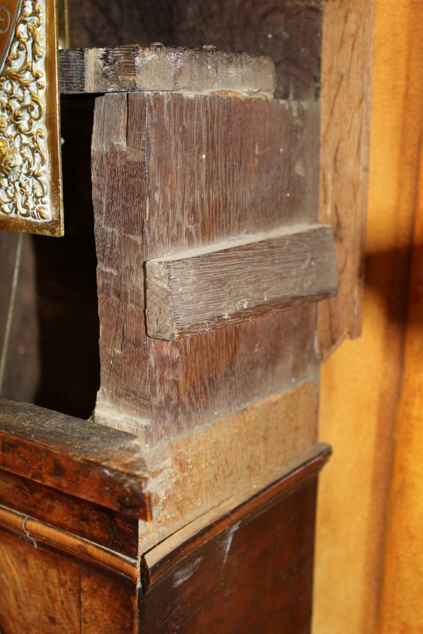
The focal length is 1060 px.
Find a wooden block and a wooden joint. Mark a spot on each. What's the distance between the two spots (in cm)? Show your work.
Wooden block: pixel (181, 212), depth: about 43.7 cm
Wooden joint: pixel (239, 279), depth: about 45.3 cm
Offset in the image plane: about 3.7 cm
Depth offset = 45.3 - 43.7 = 1.6 cm
Straight-line distance = sqrt(offset in the image plane^2 + depth offset^2) = sqrt(3.7^2 + 1.6^2) = 4.0 cm
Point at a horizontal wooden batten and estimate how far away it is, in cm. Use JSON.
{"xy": [165, 70], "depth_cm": 41.8}
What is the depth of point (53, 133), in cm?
43.3
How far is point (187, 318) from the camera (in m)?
0.43
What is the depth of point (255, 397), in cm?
49.6
